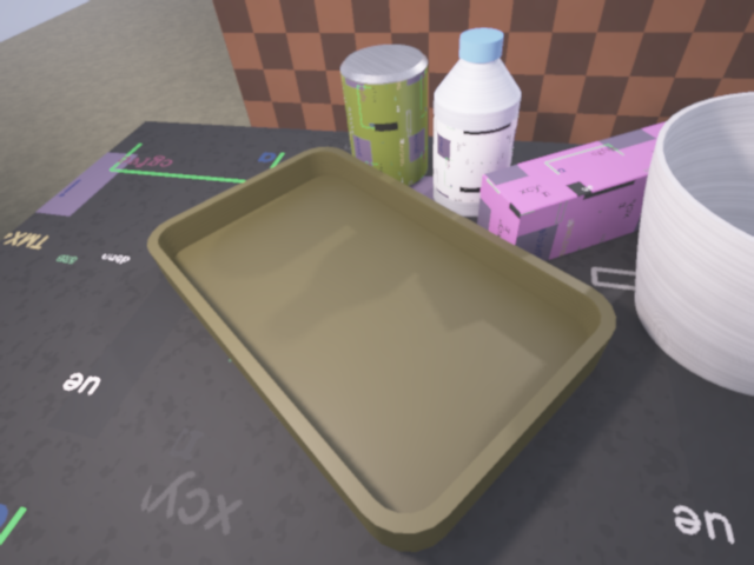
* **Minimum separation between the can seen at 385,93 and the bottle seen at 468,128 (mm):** 16
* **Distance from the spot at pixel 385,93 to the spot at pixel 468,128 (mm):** 75
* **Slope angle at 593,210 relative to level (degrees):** 90
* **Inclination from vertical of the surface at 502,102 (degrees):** 35
